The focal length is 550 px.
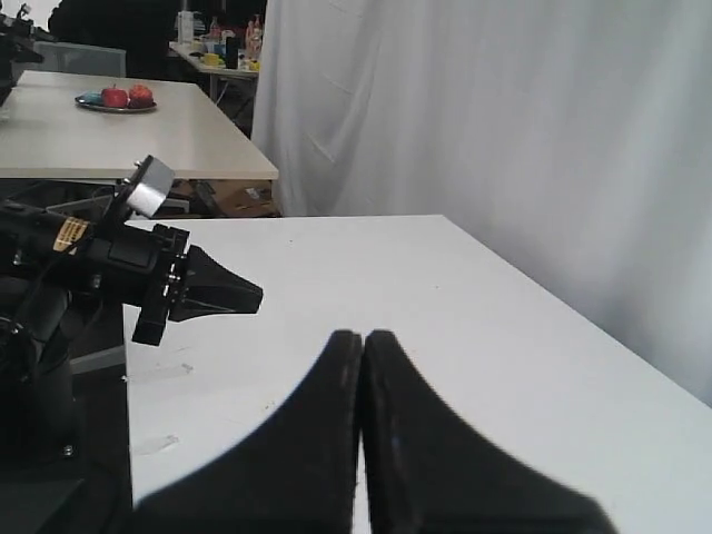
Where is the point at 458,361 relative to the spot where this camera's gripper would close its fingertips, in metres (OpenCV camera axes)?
(0.147, 0.132, 0.665)

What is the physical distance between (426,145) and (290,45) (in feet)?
3.681

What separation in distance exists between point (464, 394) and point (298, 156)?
1.651m

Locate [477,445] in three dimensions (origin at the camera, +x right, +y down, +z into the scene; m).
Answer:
(0.016, 0.026, 0.073)

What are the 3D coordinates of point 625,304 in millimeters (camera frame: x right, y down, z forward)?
(436, 95, 891)

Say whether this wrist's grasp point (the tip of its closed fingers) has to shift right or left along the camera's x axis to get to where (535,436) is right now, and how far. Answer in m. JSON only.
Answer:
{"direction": "right", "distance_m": 0.215}

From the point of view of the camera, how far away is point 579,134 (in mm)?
941

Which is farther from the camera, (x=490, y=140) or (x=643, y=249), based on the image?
(x=490, y=140)

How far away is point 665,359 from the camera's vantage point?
84.2 cm

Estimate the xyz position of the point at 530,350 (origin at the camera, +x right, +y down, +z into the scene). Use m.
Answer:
(0.269, 0.163, 0.846)

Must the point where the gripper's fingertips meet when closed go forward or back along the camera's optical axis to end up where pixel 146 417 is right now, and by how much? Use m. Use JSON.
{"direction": "forward", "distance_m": 0.459}

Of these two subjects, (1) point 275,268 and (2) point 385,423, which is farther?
(1) point 275,268

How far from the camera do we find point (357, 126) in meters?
1.713

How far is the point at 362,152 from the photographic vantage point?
1.702m

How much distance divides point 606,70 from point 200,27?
11.706ft

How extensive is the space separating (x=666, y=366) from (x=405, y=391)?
899 mm

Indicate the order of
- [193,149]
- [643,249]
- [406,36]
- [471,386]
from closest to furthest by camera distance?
1. [471,386]
2. [643,249]
3. [406,36]
4. [193,149]

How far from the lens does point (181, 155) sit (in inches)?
61.20

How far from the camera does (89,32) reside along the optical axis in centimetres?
266.5

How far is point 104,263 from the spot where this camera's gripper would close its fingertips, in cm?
39.8

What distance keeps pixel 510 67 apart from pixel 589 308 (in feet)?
1.594

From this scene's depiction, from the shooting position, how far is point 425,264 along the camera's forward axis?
108.4 cm

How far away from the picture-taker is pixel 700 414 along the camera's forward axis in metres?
0.771

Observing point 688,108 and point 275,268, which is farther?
point 275,268

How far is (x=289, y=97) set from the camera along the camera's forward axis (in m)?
2.268

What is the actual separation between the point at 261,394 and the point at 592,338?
1.886ft

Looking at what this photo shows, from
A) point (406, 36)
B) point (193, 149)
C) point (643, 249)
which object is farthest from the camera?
point (193, 149)
